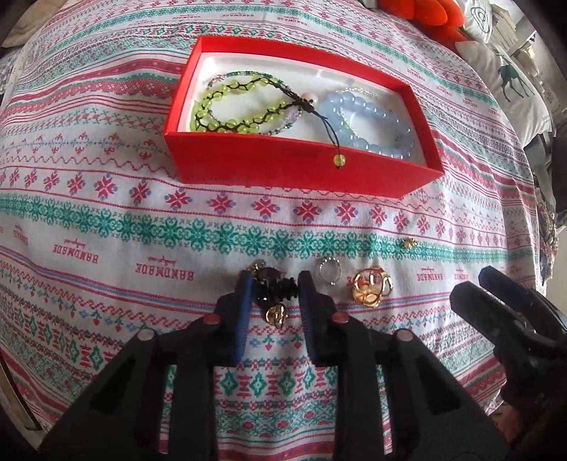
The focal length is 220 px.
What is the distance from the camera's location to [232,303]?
0.296ft

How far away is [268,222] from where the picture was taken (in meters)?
0.14

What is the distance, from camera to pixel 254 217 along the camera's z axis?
5.41 inches

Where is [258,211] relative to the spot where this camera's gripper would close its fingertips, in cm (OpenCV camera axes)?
(-1.0, -4.2, 0.8)

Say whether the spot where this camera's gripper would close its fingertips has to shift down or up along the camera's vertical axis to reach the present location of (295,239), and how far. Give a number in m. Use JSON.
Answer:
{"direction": "up", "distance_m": 0.025}

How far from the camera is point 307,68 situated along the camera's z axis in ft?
0.43

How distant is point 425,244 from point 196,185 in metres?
0.20

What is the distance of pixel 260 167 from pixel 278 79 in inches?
2.74

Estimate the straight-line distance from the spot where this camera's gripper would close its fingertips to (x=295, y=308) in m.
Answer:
0.02

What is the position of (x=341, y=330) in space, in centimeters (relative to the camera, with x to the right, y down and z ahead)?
(2.5, 4.0, 7.2)

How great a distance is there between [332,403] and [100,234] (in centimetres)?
19.4

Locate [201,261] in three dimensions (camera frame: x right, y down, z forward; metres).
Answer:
(-0.044, 0.023, 0.125)

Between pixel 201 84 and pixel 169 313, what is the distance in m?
0.14

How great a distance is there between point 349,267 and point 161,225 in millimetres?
127

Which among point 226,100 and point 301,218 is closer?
point 226,100

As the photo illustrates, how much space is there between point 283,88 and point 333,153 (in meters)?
0.06

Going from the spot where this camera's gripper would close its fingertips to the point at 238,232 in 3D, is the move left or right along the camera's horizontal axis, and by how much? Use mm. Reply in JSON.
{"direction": "left", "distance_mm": 22}

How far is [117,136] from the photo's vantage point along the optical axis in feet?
0.39

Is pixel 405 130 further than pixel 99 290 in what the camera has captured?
Yes

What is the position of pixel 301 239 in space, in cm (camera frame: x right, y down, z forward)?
(1.7, 1.0, 14.0)

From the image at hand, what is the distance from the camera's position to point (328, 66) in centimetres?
13.5

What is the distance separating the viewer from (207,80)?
0.11m

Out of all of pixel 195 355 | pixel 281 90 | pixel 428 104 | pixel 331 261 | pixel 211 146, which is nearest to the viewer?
pixel 195 355

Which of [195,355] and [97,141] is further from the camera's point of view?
[97,141]

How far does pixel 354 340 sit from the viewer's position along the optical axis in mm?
65

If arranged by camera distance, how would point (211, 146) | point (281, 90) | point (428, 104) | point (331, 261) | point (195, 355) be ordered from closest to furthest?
point (195, 355) → point (211, 146) → point (281, 90) → point (331, 261) → point (428, 104)

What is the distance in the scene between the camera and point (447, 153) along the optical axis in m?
0.20
